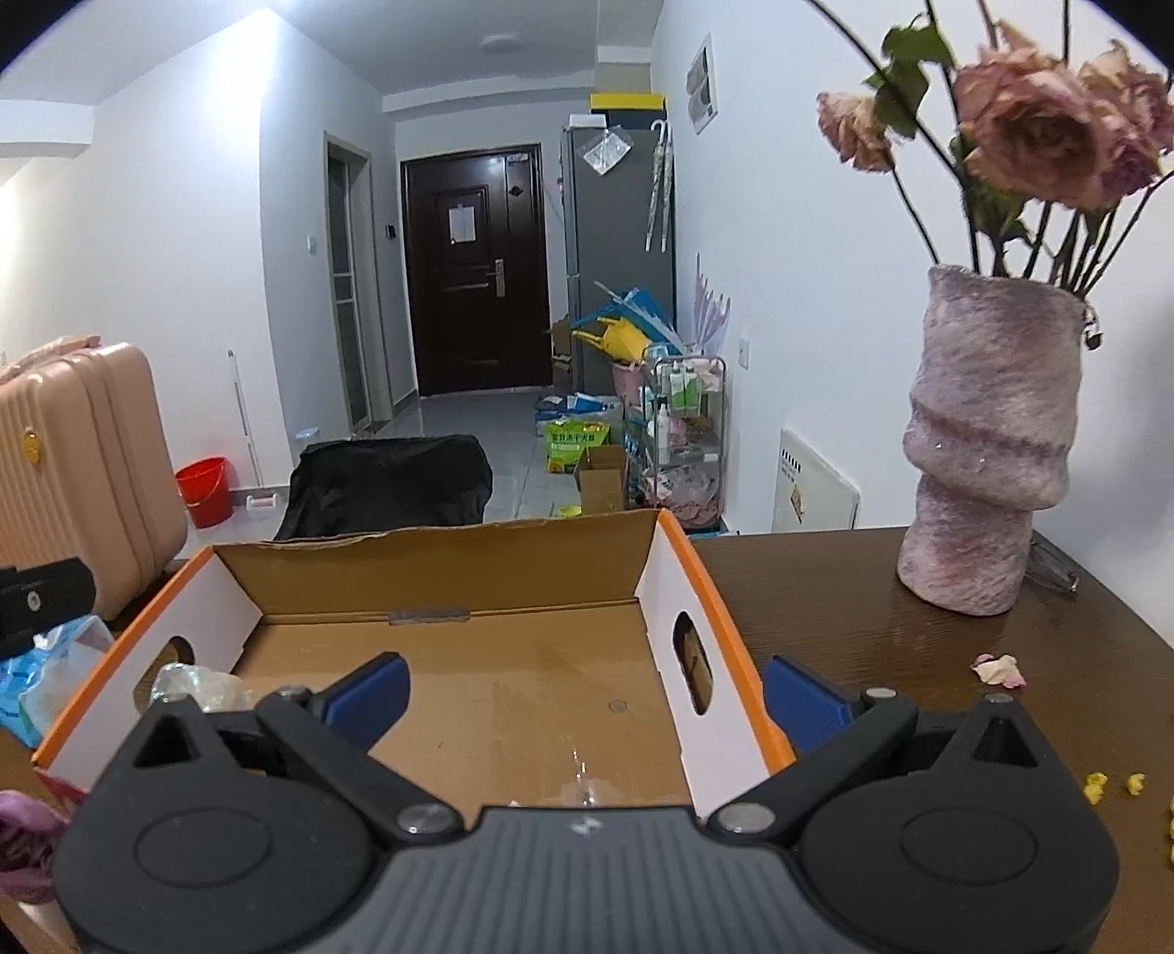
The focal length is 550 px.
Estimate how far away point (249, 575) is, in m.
0.350
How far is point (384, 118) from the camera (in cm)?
329.9
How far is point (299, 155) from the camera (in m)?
2.192
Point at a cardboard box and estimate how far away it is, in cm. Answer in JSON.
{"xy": [601, 475], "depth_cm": 202.6}
